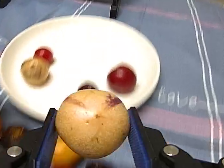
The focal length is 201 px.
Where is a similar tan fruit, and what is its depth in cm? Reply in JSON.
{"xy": [91, 123], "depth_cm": 9.4}
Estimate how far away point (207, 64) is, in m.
0.34
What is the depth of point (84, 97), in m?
0.10
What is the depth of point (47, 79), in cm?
30.7
